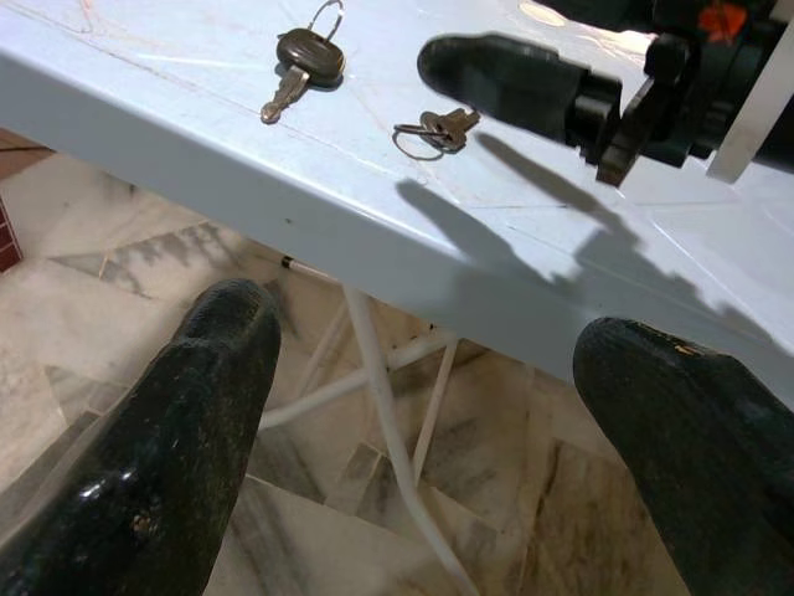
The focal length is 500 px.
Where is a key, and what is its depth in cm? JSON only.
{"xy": [313, 61], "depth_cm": 24.6}
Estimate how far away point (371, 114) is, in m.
0.249
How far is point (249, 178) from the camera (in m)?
0.204
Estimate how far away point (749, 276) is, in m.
0.249
